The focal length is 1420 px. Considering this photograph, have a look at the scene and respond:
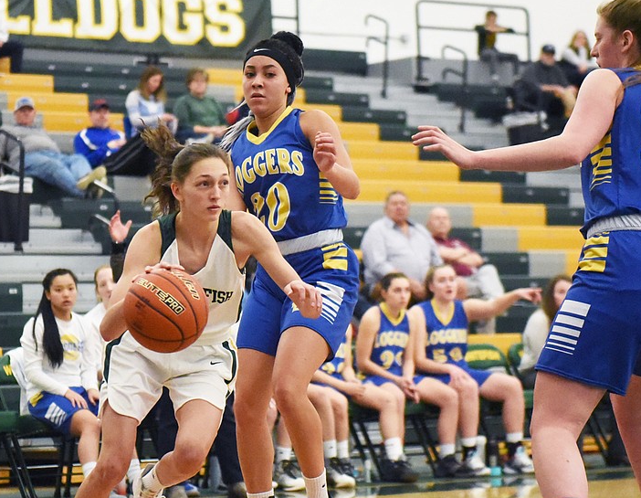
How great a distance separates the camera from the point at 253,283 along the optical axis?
5.55 metres

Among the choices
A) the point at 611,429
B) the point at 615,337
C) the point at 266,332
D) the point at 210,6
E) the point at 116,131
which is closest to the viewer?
the point at 615,337

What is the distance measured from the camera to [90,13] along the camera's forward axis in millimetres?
17170

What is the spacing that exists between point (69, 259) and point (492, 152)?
9340mm

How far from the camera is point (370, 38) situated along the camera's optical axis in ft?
67.3

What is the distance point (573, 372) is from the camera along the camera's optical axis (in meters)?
4.14

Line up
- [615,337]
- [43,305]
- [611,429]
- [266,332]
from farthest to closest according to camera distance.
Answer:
[611,429] → [43,305] → [266,332] → [615,337]

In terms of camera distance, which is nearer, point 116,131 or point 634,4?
point 634,4

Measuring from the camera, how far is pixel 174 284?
4759 millimetres

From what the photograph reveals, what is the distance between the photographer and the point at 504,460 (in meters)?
11.6

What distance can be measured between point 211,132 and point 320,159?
8526 mm

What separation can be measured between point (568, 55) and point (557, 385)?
51.8 feet

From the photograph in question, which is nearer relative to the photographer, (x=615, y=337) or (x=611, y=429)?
(x=615, y=337)

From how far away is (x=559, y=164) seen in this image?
4.12m

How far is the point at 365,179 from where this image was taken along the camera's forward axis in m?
16.0

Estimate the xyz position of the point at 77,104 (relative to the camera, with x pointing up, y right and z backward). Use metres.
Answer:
(1.58, -2.65, -15.70)

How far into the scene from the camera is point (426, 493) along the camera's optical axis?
8.95 m

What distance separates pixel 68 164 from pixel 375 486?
17.7ft

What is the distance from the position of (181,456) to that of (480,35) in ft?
51.5

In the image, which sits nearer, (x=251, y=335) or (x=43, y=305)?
(x=251, y=335)

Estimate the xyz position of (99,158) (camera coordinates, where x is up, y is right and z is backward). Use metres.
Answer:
(0.89, -2.16, -14.08)

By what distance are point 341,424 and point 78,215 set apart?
14.3 ft

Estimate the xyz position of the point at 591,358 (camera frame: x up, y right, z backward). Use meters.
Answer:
(-0.32, 0.80, -4.14)
